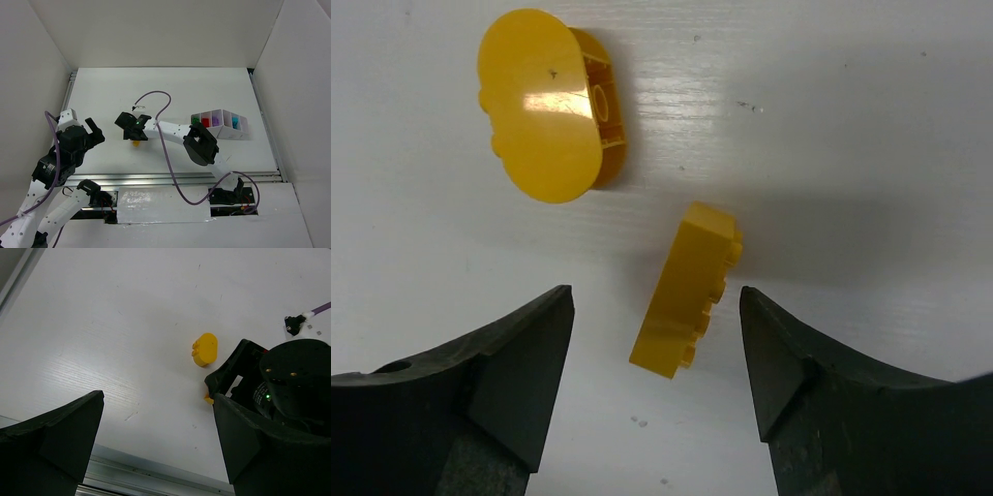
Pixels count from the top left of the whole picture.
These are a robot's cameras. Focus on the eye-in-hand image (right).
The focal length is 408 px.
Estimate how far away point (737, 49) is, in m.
0.148
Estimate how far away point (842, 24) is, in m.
0.140
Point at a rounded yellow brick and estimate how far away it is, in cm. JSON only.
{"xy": [547, 106], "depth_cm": 13.6}
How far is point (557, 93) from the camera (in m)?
0.134
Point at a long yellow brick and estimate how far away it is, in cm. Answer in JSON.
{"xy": [686, 293], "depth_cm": 14.7}
